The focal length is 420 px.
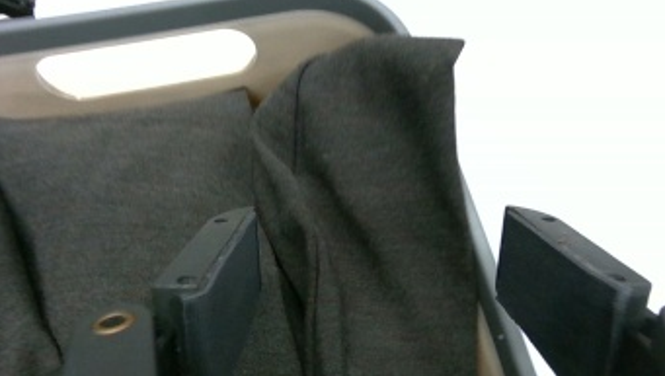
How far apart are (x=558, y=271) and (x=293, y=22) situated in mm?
134

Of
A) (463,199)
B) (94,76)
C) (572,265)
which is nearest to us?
(572,265)

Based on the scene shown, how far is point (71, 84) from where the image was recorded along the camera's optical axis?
0.177m

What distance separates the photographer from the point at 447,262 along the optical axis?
0.466ft

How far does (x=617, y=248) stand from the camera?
0.213 m

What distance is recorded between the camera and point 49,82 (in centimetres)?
17.5

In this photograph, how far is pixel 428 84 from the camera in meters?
0.144

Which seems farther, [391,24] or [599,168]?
[599,168]

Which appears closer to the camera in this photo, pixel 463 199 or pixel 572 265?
pixel 572 265

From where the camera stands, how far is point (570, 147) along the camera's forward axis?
23.8 cm

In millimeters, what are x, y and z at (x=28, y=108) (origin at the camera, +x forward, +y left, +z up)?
(178, 125, 33)

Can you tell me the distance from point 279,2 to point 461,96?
0.441 ft

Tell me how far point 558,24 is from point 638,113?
0.257ft

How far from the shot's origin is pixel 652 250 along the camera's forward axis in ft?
0.696

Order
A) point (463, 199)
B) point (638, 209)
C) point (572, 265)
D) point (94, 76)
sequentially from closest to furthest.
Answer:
point (572, 265) < point (463, 199) < point (94, 76) < point (638, 209)

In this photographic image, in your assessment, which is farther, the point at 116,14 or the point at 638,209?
the point at 638,209

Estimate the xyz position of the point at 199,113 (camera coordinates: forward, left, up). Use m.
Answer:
(0.186, 0.057, 0.032)

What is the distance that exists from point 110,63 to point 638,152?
0.273 m

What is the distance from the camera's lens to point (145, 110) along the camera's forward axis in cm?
18.8

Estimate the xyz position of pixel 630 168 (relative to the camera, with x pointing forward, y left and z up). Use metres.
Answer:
(0.233, -0.169, 0.011)

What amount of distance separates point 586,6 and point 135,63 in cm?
28.3

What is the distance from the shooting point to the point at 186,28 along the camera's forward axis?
0.535 ft

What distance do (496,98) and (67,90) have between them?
22.1 cm
